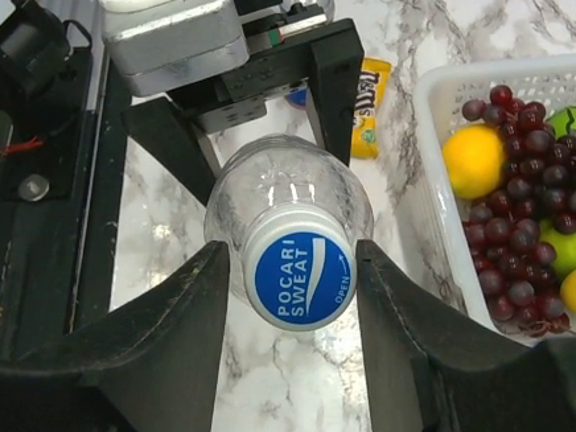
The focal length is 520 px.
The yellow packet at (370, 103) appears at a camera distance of 54 centimetres.
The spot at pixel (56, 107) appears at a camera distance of 53 centimetres.
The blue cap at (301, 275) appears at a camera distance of 13 centimetres.
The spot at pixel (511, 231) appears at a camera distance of 42 centimetres.
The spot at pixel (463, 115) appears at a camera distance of 48 centimetres.
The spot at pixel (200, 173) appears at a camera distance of 25 centimetres.
